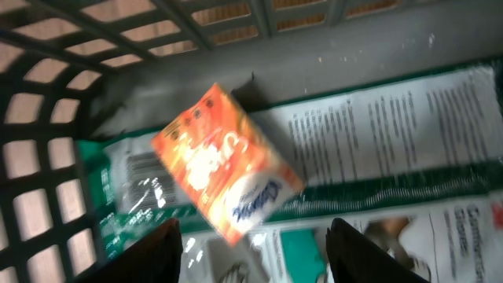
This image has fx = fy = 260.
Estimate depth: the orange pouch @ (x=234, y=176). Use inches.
5.2 inches

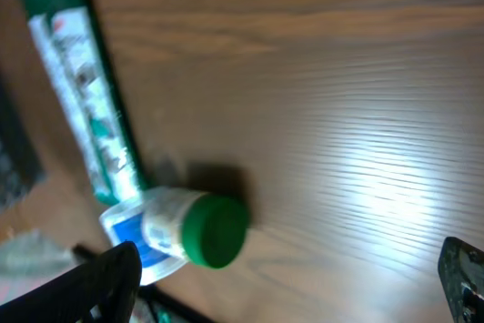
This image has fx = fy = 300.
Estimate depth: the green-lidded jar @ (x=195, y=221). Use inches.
9.9 inches

